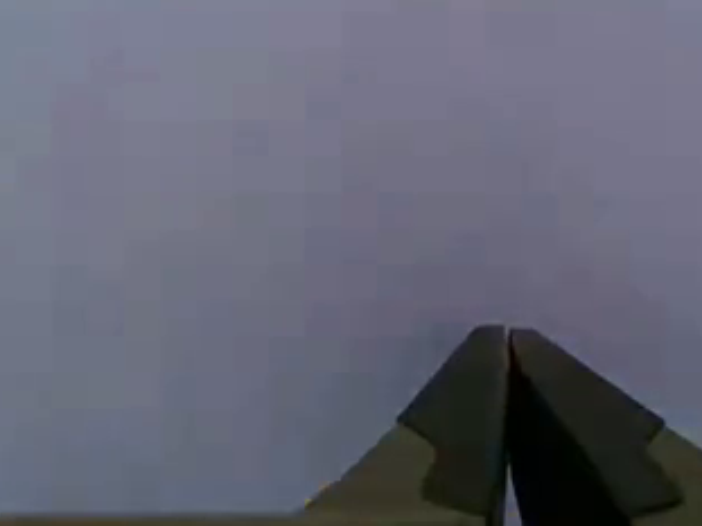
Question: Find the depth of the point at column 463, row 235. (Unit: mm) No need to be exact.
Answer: Depth: 101 mm.

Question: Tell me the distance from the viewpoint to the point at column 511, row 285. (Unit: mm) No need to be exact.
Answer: About 100 mm from the camera.

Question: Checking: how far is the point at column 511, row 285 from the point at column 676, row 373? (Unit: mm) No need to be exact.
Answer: Looks like 26 mm.

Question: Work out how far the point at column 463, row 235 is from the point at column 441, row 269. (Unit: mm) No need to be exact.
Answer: My estimate is 6 mm.

